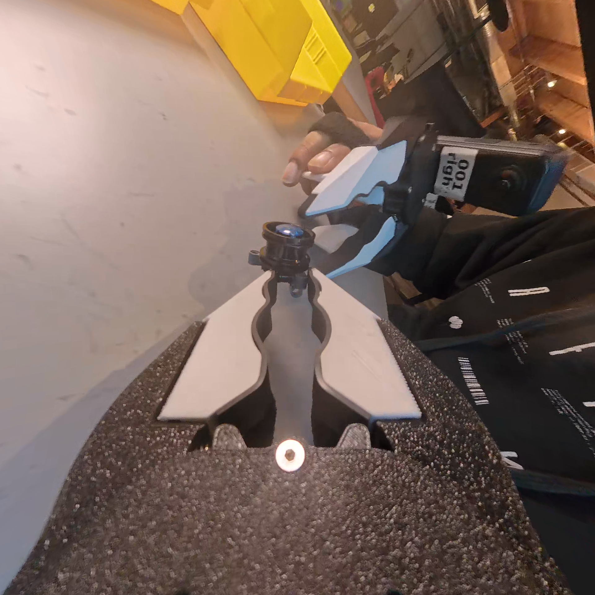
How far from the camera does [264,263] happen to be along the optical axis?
14.3cm

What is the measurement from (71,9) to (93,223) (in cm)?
17.5

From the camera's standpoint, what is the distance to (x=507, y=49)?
4.413 metres

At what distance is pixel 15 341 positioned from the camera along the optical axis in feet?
0.305

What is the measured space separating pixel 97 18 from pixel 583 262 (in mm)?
475

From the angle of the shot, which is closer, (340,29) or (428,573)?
(428,573)

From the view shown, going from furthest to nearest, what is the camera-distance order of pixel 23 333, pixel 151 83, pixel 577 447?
pixel 151 83
pixel 577 447
pixel 23 333

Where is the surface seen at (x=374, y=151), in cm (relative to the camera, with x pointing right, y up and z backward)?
(4.6, 8.8, -15.0)

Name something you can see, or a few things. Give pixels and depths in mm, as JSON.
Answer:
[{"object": "small black lens", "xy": [287, 246], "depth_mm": 133}, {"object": "grey table", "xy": [112, 193], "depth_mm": 142}]

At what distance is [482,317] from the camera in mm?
270

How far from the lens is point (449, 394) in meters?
0.069

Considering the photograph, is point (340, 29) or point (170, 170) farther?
point (340, 29)

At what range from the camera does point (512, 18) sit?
13.536ft

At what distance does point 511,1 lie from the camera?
3.975m

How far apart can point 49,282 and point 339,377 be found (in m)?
0.126

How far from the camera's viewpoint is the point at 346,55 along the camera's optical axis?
1.366 ft

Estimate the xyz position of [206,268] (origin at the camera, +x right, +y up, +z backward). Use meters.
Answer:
(-0.061, 0.019, -0.168)
